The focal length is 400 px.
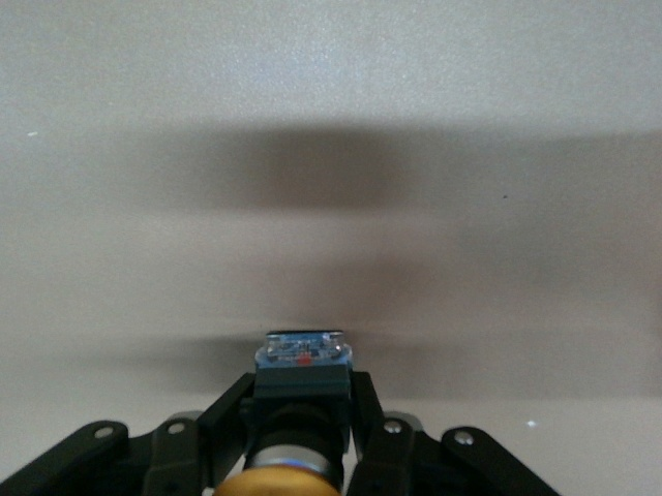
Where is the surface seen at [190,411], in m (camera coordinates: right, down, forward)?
(-0.063, 0.071, 0.175)

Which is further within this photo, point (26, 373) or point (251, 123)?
point (26, 373)

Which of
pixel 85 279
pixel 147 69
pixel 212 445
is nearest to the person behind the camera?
pixel 212 445

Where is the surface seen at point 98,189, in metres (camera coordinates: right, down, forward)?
(-0.092, -0.023, 0.155)

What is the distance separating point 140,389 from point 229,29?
0.515 feet

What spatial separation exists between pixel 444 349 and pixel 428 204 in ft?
0.209

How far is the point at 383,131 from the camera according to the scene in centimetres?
14.4

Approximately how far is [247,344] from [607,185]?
0.509 feet

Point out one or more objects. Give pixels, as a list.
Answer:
- yellow button (281, 486)

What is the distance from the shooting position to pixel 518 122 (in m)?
0.141

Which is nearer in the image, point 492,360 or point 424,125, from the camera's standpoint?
point 424,125

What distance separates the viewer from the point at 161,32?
0.450ft

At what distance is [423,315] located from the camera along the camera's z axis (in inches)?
6.51

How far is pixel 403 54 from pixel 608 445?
0.192 m

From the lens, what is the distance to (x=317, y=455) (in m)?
0.108

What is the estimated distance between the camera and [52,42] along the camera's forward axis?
0.140 metres

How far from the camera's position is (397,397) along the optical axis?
17.8 cm

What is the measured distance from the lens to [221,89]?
14.2 cm
